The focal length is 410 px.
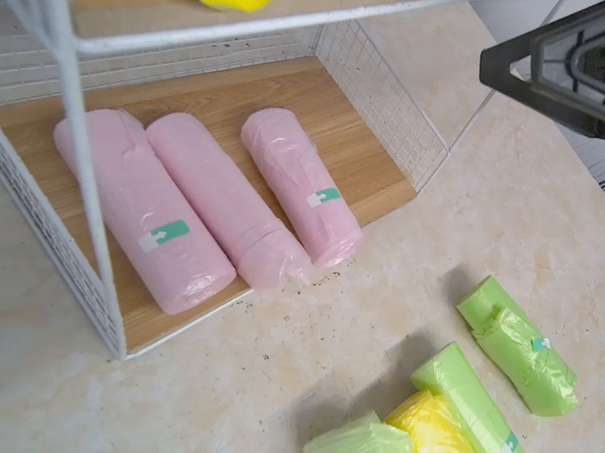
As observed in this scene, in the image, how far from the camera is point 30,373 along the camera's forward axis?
0.298m

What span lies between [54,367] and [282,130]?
21.1 centimetres

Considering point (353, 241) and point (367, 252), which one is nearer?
point (353, 241)

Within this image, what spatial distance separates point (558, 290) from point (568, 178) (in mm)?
204

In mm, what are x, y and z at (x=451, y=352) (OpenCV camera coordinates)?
(126, 101, 329)

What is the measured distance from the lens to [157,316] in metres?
0.316

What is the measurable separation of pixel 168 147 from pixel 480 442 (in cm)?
31.3

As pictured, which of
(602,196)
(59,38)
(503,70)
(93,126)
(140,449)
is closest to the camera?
(59,38)

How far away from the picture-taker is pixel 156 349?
0.318m

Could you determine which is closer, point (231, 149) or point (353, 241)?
point (353, 241)

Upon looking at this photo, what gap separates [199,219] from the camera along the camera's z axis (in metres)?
0.315

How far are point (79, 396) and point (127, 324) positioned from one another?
4.5cm

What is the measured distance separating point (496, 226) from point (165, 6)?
43.8 cm

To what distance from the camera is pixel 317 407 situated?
323 millimetres

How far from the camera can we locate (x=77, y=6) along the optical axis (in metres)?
0.114

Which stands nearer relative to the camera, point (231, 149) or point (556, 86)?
point (556, 86)

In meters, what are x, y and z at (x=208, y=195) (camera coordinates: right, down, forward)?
(-0.059, -0.019, 0.325)

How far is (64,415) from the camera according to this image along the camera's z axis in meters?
0.291

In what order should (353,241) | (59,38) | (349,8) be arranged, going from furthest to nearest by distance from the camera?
(353,241)
(349,8)
(59,38)

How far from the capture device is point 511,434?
0.306 meters

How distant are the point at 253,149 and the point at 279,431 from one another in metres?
0.209

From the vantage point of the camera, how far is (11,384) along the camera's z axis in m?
0.294

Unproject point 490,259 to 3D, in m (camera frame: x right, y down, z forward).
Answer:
(0.215, 0.035, 0.438)
